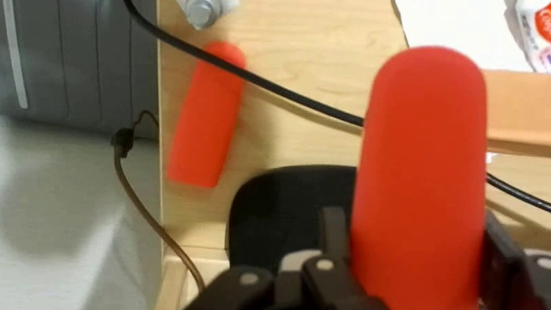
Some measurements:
how much further back is the wooden table located at (299, 11) compared to the spot at (402, 150)
Answer: By about 21.2 cm.
Is the black cap located at (286, 208) in excess of 79 cm from the lens? Write 1 for yes and 0 for no.
Answer: 0
i need the depth for the red bar located at (423, 150)
Answer: It's about 14.5 cm away.
Is the spot at (149, 106) nearer than 180 cm to the camera or not? Write 1 for yes and 0 for no.
Answer: 1
Checking: how far is the spot at (209, 151) from my camera right now?
Answer: 39.1 cm.
Could you estimate how far the spot at (127, 134) is from the camera?
Answer: It's about 62.6 cm away.
